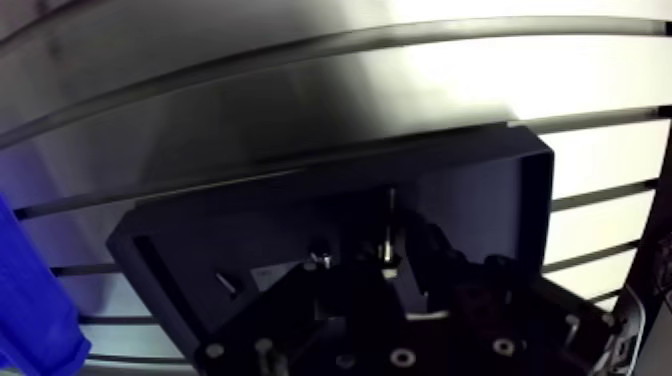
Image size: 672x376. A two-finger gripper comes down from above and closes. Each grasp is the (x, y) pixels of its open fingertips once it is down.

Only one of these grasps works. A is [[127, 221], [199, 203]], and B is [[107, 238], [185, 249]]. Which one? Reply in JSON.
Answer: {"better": "B", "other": "too_narrow"}

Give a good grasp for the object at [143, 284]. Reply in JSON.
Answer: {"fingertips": [[156, 177], [224, 234]]}

